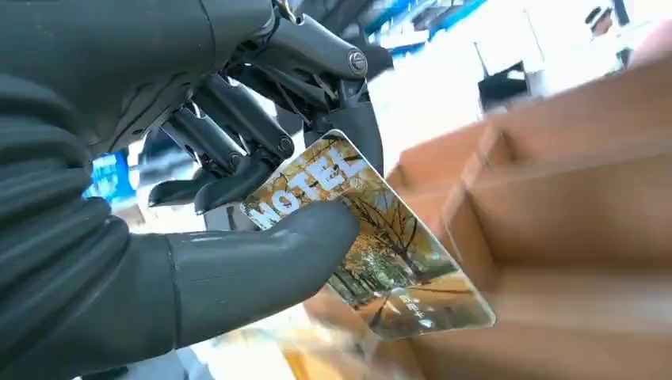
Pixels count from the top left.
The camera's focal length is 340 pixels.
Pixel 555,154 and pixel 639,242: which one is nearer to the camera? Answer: Pixel 639,242.
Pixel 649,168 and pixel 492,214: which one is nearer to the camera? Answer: Pixel 649,168.
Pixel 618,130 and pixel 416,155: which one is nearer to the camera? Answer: Pixel 618,130.
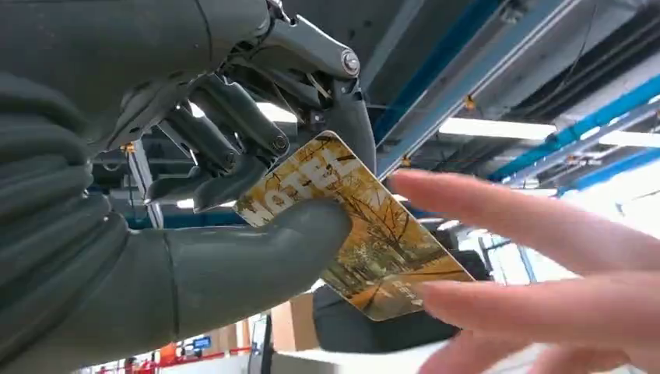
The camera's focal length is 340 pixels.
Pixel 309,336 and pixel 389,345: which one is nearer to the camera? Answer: Pixel 389,345.
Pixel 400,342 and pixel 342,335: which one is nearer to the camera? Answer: Pixel 400,342.
